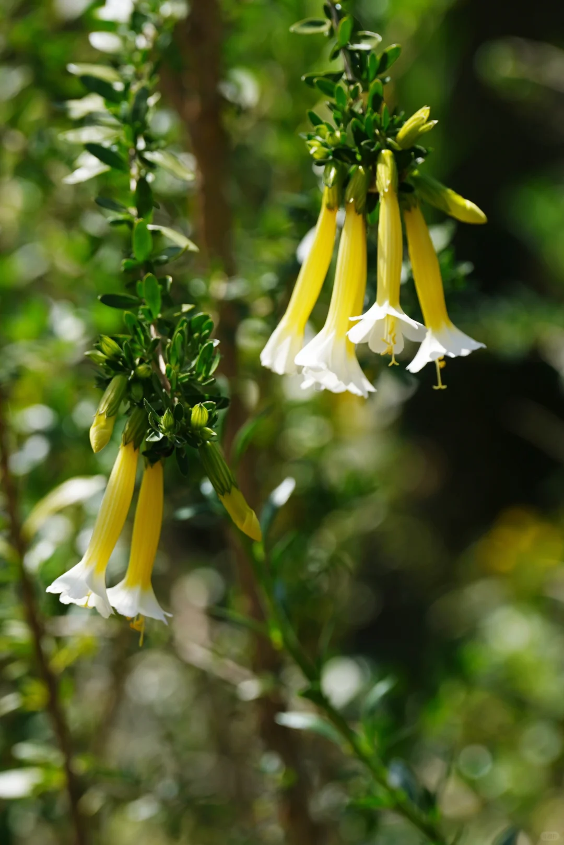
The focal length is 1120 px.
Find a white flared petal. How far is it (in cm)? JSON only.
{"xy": [443, 346], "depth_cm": 33.2}
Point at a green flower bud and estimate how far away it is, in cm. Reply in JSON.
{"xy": [446, 199], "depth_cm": 32.4}
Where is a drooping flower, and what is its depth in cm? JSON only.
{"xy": [343, 305], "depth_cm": 33.2}
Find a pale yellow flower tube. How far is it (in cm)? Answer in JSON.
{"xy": [389, 274], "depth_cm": 32.5}
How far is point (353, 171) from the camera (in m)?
0.320
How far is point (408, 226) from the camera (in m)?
0.334
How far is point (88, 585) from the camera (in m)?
0.319
